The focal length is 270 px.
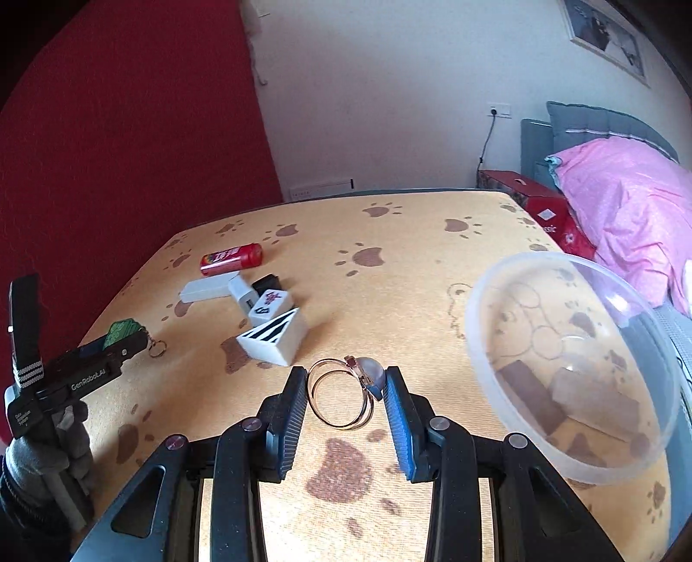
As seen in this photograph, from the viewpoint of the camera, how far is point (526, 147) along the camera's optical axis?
1134 mm

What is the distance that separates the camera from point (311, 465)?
14.9 centimetres

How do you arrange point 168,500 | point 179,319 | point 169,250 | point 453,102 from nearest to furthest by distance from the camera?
point 168,500 → point 179,319 → point 169,250 → point 453,102

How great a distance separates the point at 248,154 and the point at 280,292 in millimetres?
1177

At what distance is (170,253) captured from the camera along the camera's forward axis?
0.472m

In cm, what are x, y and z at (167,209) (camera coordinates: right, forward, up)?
(-50.2, 58.5, 26.8)

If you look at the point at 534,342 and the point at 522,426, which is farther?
the point at 534,342

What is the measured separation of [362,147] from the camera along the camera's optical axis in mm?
1355

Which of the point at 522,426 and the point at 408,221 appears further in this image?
the point at 408,221

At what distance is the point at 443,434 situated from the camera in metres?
0.072

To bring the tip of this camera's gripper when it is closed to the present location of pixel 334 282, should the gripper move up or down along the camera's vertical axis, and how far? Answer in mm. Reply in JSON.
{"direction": "up", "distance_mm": 61}

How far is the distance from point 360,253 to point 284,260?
10.0 cm

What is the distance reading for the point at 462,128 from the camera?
119.3cm

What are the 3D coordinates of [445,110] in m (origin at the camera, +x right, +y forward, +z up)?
(0.554, 1.142, 1.104)

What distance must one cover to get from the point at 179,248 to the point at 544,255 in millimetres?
625

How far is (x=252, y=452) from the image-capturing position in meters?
0.067

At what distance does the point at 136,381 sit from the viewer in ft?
0.719

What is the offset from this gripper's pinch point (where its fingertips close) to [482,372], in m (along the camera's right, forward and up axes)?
(0.081, 0.015, -0.004)

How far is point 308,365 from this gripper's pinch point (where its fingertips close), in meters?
0.089

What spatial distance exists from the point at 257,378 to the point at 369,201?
36.5 cm

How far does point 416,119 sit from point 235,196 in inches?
42.05

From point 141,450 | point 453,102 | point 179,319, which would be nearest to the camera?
point 141,450

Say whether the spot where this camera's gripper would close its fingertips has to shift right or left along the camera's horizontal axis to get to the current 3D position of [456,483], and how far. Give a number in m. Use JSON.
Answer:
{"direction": "right", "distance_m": 0.026}

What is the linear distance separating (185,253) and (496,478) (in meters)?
0.548

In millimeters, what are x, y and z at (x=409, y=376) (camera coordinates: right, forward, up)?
(45, 188, -52)

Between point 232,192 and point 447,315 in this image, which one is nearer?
point 447,315

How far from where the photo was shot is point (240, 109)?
965 mm
